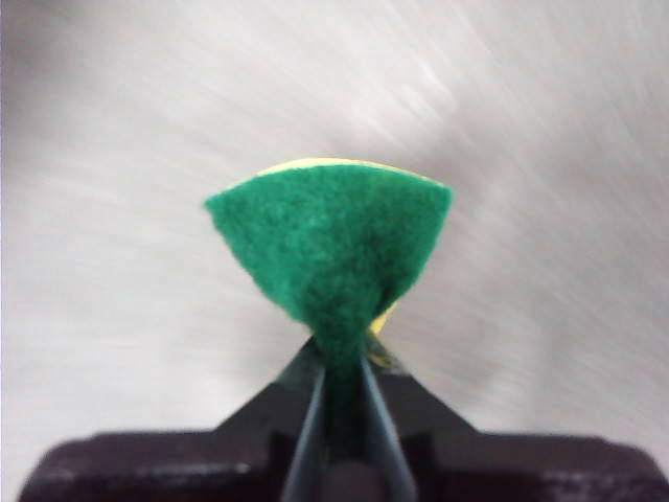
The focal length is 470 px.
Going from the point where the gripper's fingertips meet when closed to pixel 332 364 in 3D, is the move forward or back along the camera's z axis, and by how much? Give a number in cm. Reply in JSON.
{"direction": "back", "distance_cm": 2.8}

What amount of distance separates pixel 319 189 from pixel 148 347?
110 mm

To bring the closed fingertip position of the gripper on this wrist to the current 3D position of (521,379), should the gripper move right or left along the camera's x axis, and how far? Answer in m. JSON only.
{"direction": "right", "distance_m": 0.066}

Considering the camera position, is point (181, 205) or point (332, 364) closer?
point (332, 364)

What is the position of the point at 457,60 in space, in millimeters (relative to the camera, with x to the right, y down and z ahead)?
(45, -75, 186)

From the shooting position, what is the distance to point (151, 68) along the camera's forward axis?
19.1cm

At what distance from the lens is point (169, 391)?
18.1 cm

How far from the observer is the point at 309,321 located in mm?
109

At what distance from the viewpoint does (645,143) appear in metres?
0.181

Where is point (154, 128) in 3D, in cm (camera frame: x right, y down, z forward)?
(-7.5, -4.9, 18.9)

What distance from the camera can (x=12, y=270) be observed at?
187 millimetres

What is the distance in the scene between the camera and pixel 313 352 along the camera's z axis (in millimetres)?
112

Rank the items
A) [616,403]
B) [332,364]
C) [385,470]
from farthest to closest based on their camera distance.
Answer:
[616,403]
[332,364]
[385,470]

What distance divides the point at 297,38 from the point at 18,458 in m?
0.198

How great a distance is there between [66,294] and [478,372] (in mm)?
162

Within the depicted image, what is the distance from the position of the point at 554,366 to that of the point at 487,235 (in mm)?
54

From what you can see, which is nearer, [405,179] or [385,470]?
[385,470]

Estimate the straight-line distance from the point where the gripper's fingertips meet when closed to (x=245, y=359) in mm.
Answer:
62

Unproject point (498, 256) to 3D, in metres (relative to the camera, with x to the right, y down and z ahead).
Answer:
(0.059, 0.003, 0.180)

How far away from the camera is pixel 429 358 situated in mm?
177

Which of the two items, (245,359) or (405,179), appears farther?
(245,359)

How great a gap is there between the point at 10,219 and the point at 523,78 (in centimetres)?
20.9

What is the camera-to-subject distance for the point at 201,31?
0.626 ft

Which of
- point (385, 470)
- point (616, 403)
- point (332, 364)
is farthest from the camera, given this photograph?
point (616, 403)

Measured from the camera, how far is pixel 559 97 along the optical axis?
7.24 inches

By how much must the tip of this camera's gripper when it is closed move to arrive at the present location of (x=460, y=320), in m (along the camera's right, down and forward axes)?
(0.045, 0.001, 0.044)

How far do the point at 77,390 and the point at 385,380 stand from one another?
0.143 meters
